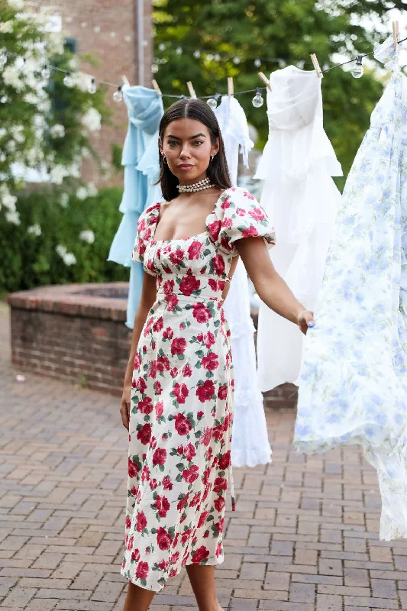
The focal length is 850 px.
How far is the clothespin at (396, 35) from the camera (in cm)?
311.3
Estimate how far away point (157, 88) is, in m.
4.92
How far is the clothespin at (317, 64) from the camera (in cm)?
374.8
